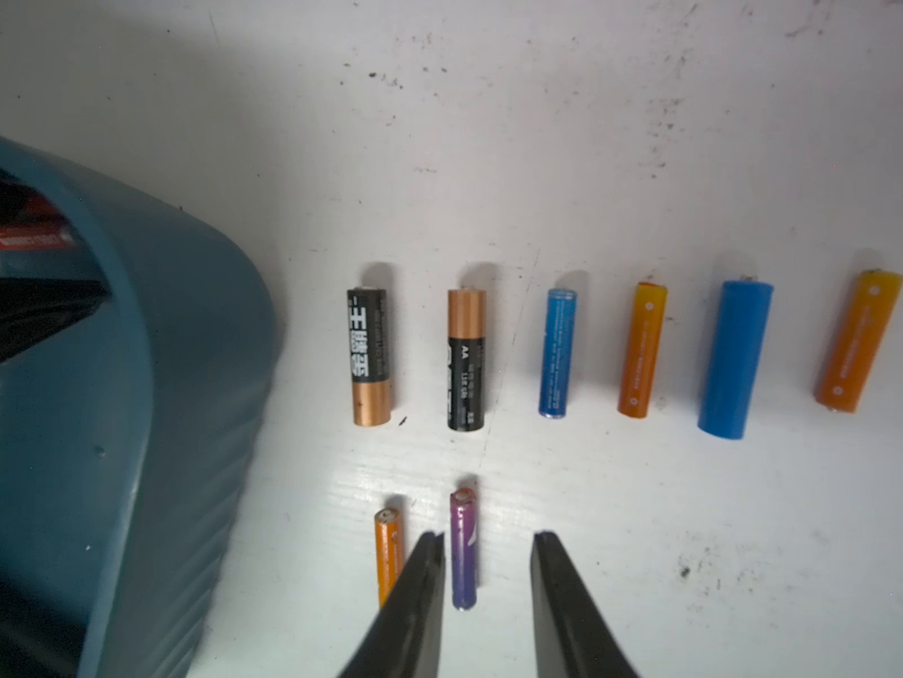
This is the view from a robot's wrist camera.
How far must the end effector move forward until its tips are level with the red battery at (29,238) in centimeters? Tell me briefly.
Estimated 7.5 cm.
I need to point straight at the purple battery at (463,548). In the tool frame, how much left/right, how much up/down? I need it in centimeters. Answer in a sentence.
The gripper should go 0.7 cm left and 4.8 cm down.
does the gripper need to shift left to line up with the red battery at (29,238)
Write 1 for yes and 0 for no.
1
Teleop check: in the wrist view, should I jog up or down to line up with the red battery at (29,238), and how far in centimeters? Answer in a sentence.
Go 5.6 cm up.
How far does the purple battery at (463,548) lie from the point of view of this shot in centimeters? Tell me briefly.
Estimated at 15.0 cm.
